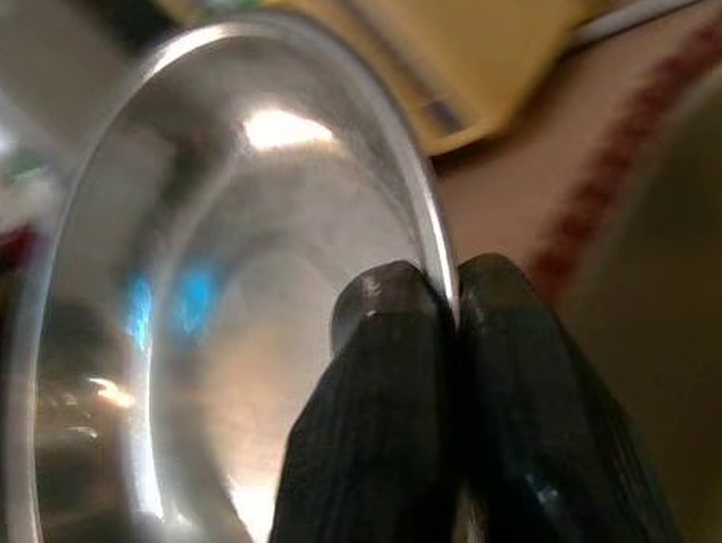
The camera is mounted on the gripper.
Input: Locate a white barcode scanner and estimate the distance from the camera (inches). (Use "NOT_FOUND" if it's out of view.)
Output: NOT_FOUND
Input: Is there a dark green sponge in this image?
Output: No
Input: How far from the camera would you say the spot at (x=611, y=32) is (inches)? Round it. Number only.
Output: 13
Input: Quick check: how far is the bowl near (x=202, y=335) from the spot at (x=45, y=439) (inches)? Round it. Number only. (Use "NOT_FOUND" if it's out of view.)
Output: 2
